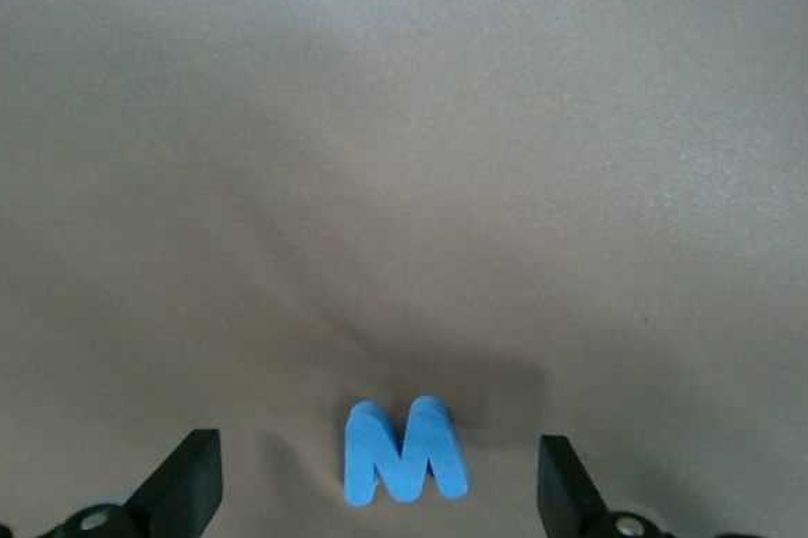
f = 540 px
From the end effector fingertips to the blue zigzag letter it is 0.4 centimeters.
